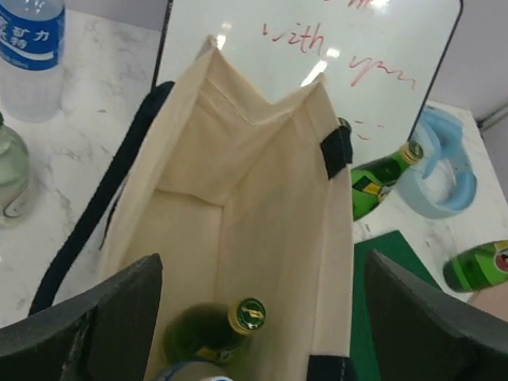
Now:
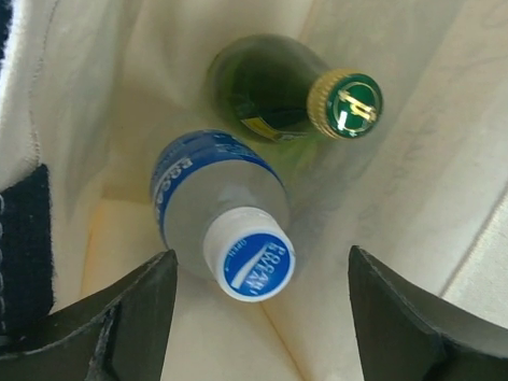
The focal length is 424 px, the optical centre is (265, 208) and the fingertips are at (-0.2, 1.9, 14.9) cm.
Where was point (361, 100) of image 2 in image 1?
[253, 309]
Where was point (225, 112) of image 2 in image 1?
[181, 358]
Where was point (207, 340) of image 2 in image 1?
out of view
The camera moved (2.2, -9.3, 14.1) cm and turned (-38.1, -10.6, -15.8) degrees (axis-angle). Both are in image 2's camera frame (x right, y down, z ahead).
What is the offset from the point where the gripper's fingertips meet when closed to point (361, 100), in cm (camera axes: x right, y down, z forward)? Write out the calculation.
Same point in image 1: (253, 309)
Lens distortion: small
Corrected for the turn = (253, 309) rotated by (38.1, 10.6, 15.8) degrees = (349, 20)
Shift in y = 20 − 100 = -80 px
Pixels from centre = 20 − 208 = -188 px
Depth = (focal length × move down − pixels from centre × move ahead) ÷ shift = (424 × (-9.3) − (-188) × 14.1) ÷ (-80) = (-3943.2 − (-2650.8)) ÷ (-80) = -1292.4 ÷ (-80) = 16.2 cm
Right of the camera = (x − centre x) × depth ÷ focal length = (361 − 265) × 16.2 ÷ 424 = 3.7 cm
Down from the camera = (y − centre y) × depth ÷ focal length = (100 − 208) × 16.2 ÷ 424 = -4.1 cm
From the fingertips = (right, down, depth) − fingertips = (3.7, -4.1, 16.2) − (-0.2, 1.9, 14.9) = (3.9, -6.0, 1.3) cm
Would the fingertips close on that exact spot? no
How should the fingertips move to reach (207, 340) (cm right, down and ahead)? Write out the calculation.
Same point in image 1: out of view, so can't triangulate
Depth ≈ 18.4 cm
Right of the camera = (x − centre x) × depth ÷ focal length = (207 − 265) × 18.4 ÷ 424 = -2.5 cm
Down from the camera = (y − centre y) × depth ÷ focal length = (340 − 208) × 18.4 ÷ 424 = 5.7 cm
From the fingertips = (right, down, depth) − fingertips = (-2.5, 5.7, 18.4) − (-0.2, 1.9, 14.9) = (-2.3, 3.8, 3.5) cm
Would the fingertips close on that exact spot? no
